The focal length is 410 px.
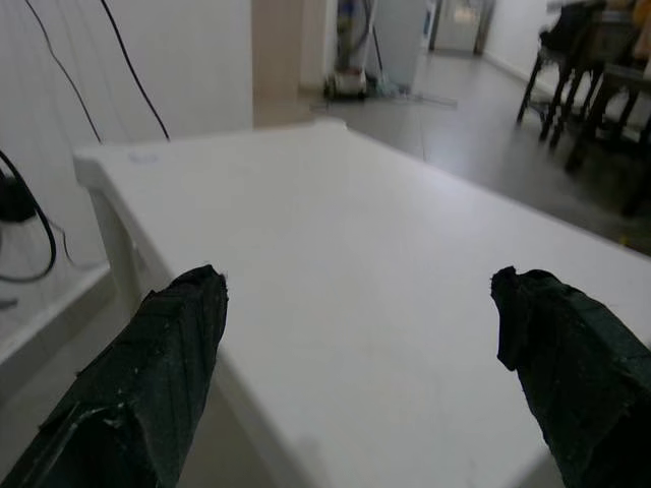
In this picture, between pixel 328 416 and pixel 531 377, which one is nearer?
pixel 531 377

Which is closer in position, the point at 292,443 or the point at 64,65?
the point at 292,443

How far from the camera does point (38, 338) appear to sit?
74.4cm

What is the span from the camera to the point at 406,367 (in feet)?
0.693

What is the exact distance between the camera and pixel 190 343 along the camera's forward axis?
8.2 cm

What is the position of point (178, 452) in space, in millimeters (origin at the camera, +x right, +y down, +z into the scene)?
(-27, 39, 77)

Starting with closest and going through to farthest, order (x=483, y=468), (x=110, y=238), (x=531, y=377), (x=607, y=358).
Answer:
(x=607, y=358) < (x=531, y=377) < (x=483, y=468) < (x=110, y=238)

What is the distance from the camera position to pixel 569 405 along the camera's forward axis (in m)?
0.076

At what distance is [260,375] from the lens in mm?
202

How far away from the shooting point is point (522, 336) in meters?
0.090

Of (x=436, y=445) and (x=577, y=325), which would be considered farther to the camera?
(x=436, y=445)

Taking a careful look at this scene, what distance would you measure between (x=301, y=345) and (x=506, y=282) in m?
0.140

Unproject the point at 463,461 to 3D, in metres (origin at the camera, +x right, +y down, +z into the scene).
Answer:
(0.056, 0.087, 0.167)

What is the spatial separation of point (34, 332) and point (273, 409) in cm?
73.9

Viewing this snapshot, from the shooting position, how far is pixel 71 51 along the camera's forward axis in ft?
2.238

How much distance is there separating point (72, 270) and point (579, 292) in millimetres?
874

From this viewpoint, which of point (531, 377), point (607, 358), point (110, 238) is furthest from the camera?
point (110, 238)

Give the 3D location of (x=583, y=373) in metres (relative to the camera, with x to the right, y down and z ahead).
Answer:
(0.045, 0.022, 0.072)

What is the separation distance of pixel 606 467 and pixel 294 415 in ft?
0.442

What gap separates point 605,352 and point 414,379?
146 mm

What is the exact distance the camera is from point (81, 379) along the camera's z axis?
64mm

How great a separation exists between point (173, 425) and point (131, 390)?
0.018 meters

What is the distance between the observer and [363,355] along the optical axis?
0.217m
